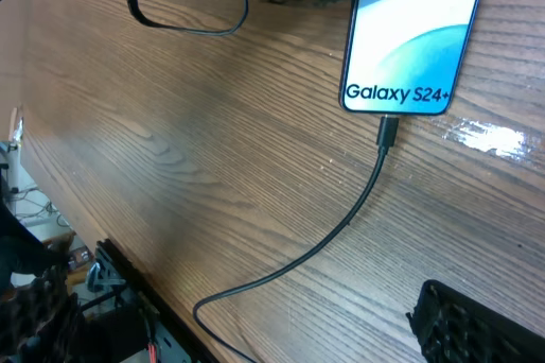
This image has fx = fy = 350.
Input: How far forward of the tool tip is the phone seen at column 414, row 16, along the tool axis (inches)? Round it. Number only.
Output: 7
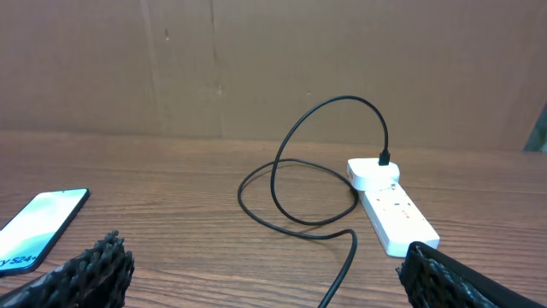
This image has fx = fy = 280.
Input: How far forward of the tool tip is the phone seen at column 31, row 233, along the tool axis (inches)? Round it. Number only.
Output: 8
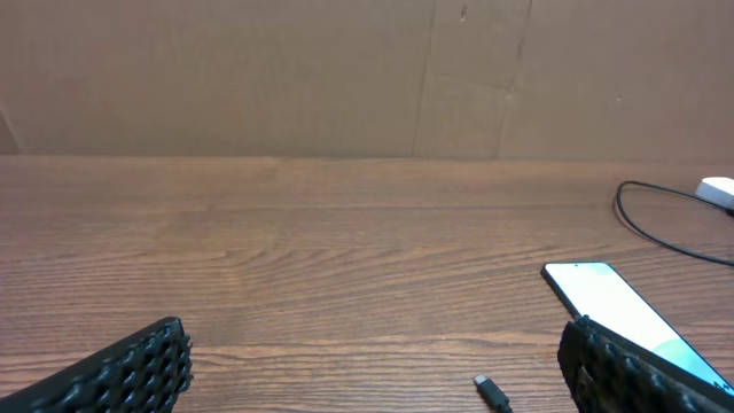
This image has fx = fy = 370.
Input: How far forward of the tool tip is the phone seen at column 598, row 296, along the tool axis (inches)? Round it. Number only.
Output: 8
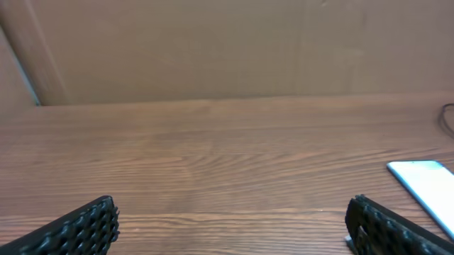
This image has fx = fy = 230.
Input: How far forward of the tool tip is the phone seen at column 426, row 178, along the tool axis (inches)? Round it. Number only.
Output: 7
